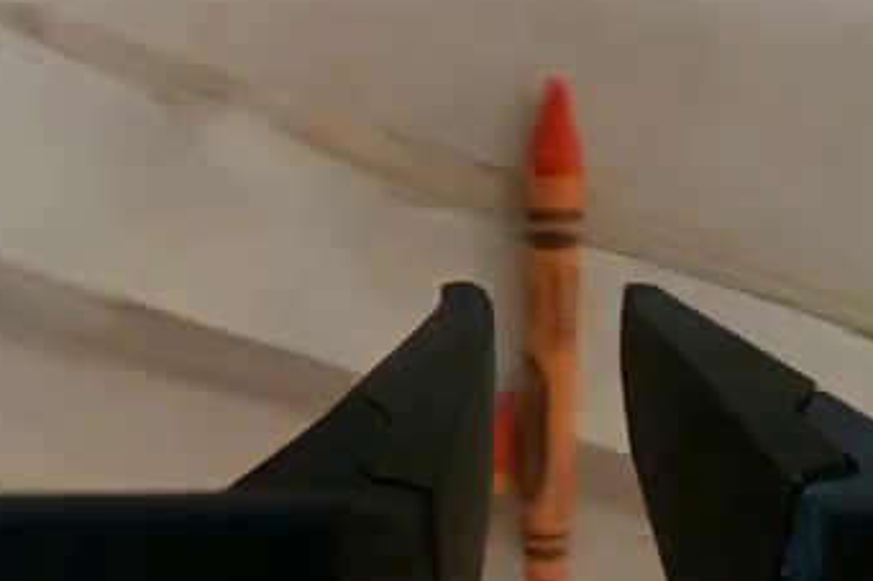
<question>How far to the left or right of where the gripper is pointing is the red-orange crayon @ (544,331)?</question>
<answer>left by 0.2 centimetres</answer>
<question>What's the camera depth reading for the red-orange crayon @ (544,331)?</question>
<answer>around 13.3 centimetres</answer>
